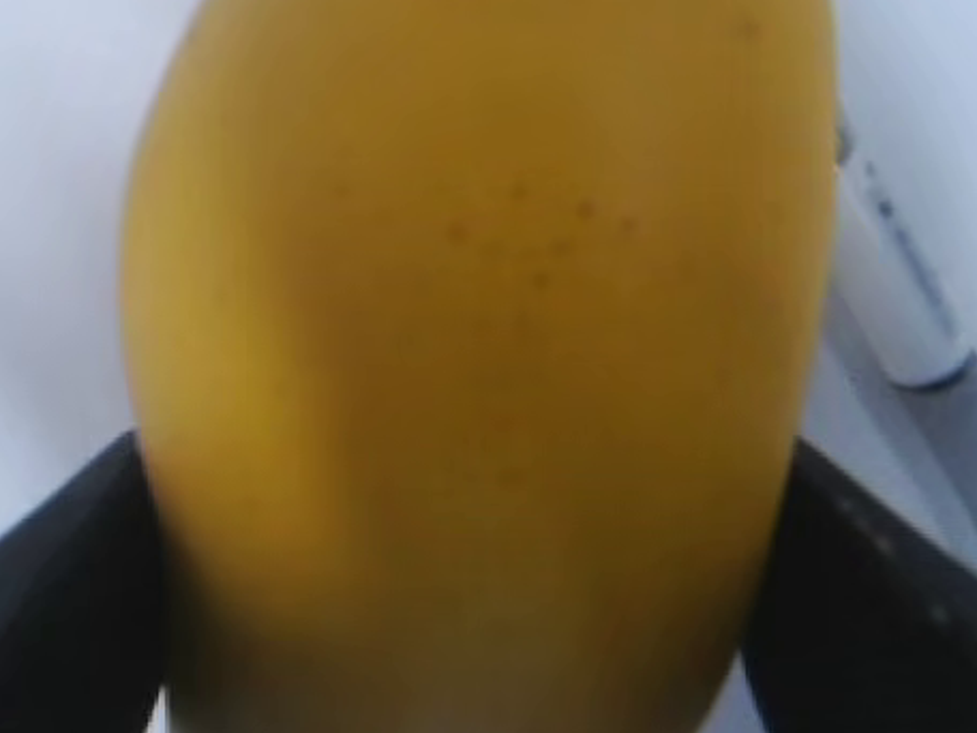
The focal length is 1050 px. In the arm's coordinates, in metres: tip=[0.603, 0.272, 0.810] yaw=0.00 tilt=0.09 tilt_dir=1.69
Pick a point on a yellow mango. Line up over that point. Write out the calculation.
Yellow mango: pixel (478, 230)
Going straight down, the gripper lands at: (452, 502)
Error right in the image ≈ 0.001 m
Error up in the image ≈ 0.042 m
Image right, in the arm's axes = (cos(yaw), sin(yaw)) = (cos(0.00), sin(0.00)) = (1.000, 0.000)
Image up, in the arm's axes = (-sin(yaw), cos(yaw)) = (0.000, 1.000)
Move = error right × image right + error up × image up = 0.001 × (1.000, 0.000) + 0.042 × (0.000, 1.000) = (0.001, 0.042) m
Target = tip + move = (0.603, 0.272) + (0.001, 0.042) = (0.604, 0.314) m
Distance to move = √(0.001² + 0.042²) = 0.042 m
Lined up before the move (within 0.02 m)? 0.042 ≥ 0.02, so no
